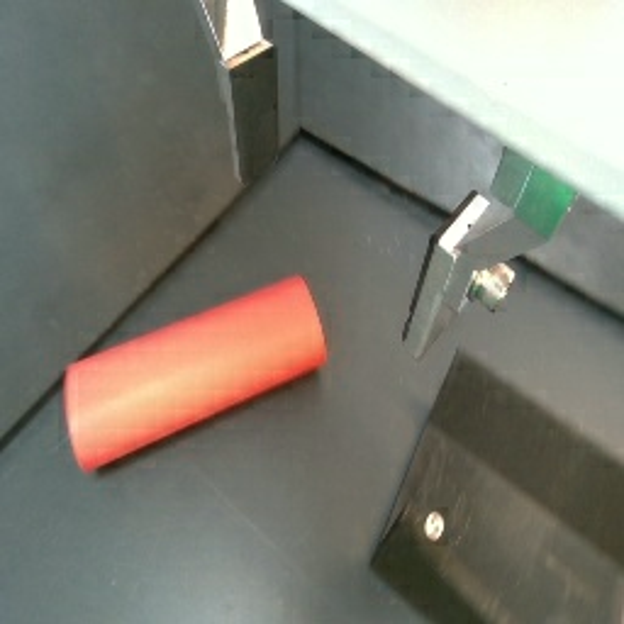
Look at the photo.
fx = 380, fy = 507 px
Distance, the spot at pixel (135, 186) to the peg at (196, 371)? Roughly is fine. About 129 millimeters.
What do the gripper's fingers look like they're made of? Metal, by the look of them
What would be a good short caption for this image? Red cylinder beneath an open gripper
In terms of depth, which comes first from the camera: the spot at pixel (135, 186) or the spot at pixel (242, 527)? The spot at pixel (242, 527).
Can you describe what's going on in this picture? A smooth, reddish-orange cylinder lies on its side on a dark grey surface, near the corner of what looks like a walled enclosure. Two gripper fingers reach in from above, and neither is touching the cylinder. A black angular piece with a shiny screw sits at the lower right.
So how far away from us is the peg at (196, 371) in this picture? Roughly is fine. About 224 millimeters.
What's the distance to the spot at pixel (452, 600) from the camera position? Roughly is fine. About 164 millimeters.
